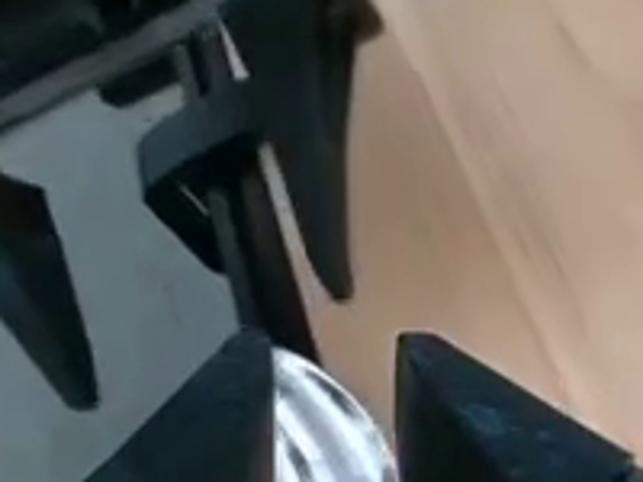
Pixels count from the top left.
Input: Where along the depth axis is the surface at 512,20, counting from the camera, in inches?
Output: About 12.9 inches
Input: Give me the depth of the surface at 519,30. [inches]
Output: About 12.8 inches
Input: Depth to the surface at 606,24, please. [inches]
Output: About 12.3 inches
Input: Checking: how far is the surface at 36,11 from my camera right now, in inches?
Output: About 9.8 inches
